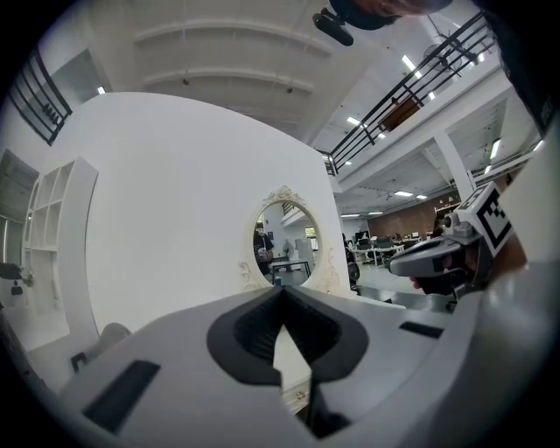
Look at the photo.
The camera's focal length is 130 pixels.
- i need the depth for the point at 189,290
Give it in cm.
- Roughly 59.3 centimetres from the viewpoint.
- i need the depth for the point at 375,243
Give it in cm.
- Roughly 520.1 centimetres from the viewpoint.
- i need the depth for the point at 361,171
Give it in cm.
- Roughly 259.0 centimetres from the viewpoint.
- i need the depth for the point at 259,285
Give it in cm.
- Roughly 69.0 centimetres from the viewpoint.
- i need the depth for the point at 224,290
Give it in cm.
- Roughly 65.6 centimetres from the viewpoint.
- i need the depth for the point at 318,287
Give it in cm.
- Roughly 80.0 centimetres from the viewpoint.
